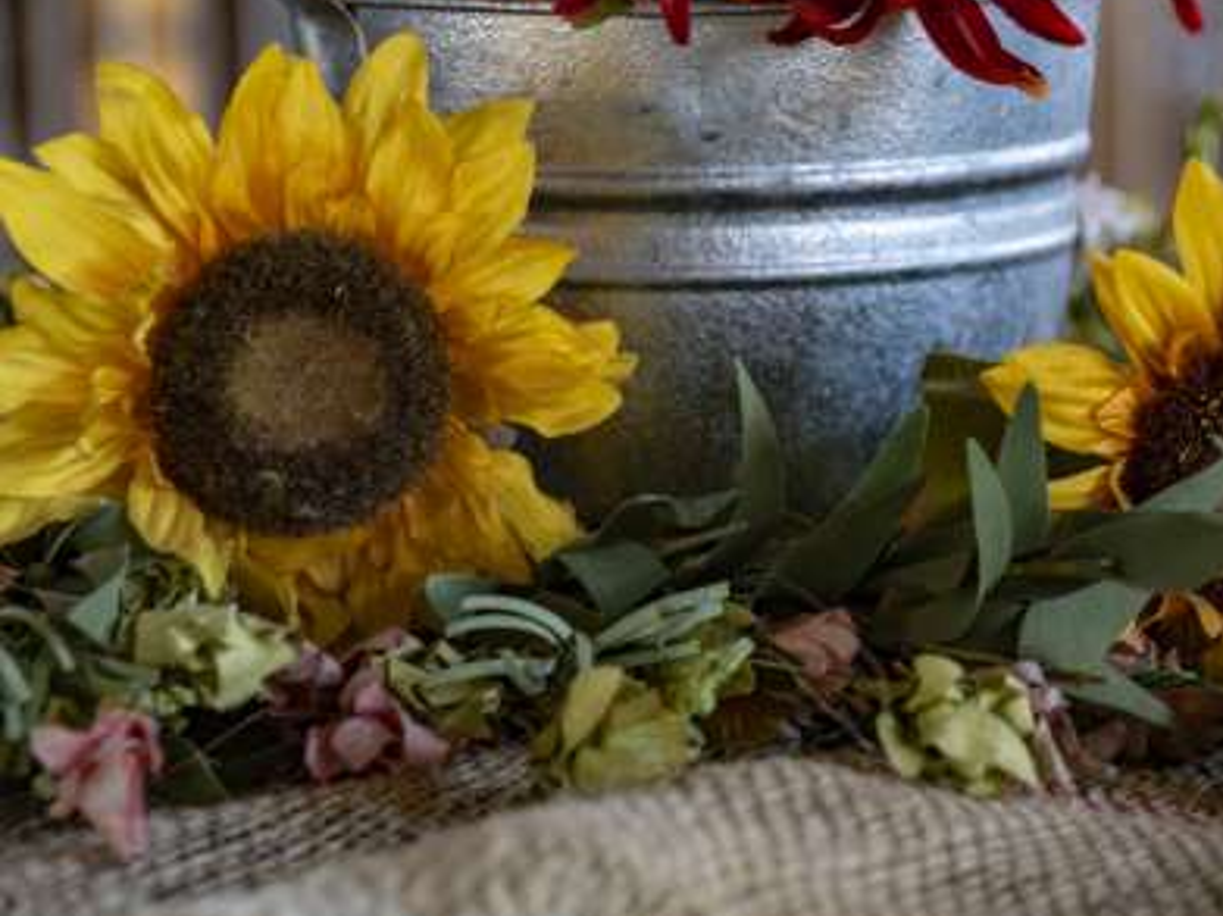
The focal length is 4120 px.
object width the brown flower center at column 298, row 386: 0.06 m
the galvanized metal bucket len: 0.18 m
distance from the brown flower center at column 298, row 386 to the green leaf at column 1183, row 526: 0.18 m
